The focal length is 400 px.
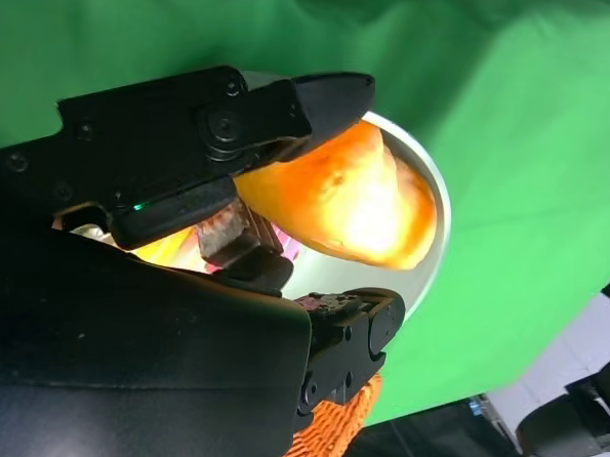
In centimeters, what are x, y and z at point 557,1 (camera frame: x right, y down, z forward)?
(15.8, -14.2, 24.0)

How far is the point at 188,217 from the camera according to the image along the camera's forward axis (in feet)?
0.257

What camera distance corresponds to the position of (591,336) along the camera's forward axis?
2.006 m

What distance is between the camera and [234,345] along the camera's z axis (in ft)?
0.233

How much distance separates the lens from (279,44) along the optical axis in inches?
7.82

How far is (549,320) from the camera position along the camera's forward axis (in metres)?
0.586

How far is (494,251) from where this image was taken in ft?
1.316

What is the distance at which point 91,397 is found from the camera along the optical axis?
0.055 m

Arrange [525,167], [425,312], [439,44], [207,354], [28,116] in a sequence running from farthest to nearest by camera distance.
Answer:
[425,312] → [525,167] → [439,44] → [28,116] → [207,354]

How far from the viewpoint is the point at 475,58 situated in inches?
9.64

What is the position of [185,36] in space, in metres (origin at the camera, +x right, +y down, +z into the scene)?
(-0.055, -0.088, 0.181)

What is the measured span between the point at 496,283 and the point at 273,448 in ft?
1.413

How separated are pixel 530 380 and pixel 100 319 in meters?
2.748

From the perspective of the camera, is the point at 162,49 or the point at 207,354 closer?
the point at 207,354

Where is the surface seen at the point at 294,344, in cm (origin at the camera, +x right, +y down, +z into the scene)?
(-0.2, 2.4, 8.1)

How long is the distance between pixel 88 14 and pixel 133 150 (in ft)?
0.432

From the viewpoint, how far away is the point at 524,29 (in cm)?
24.4

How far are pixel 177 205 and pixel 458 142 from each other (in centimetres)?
25.5

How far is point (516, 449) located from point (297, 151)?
1167 mm

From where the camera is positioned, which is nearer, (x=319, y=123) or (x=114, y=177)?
(x=114, y=177)

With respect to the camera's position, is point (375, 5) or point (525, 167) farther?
point (525, 167)

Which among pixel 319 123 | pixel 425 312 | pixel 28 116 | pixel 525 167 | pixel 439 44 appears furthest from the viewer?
pixel 425 312
